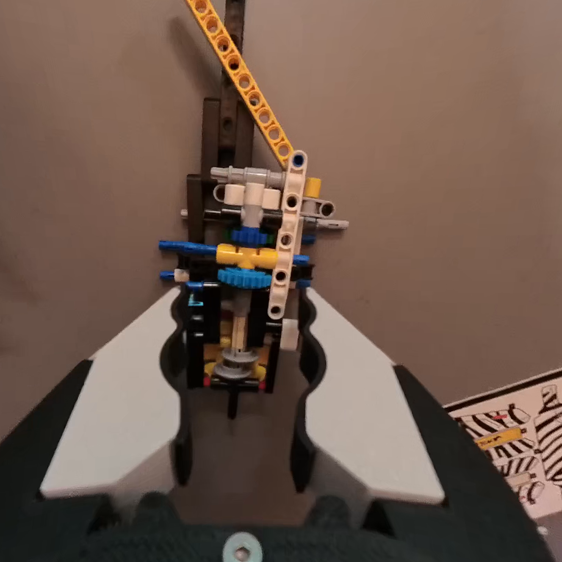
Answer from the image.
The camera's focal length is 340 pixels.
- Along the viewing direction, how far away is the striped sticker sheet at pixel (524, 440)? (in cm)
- Approx. 22.9 cm
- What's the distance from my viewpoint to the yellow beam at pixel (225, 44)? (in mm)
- Approx. 157 mm
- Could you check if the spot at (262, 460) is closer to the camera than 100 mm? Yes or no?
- No
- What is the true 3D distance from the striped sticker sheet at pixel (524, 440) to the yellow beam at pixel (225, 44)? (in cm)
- Approx. 28.2 cm
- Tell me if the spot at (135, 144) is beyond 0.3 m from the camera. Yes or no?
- No
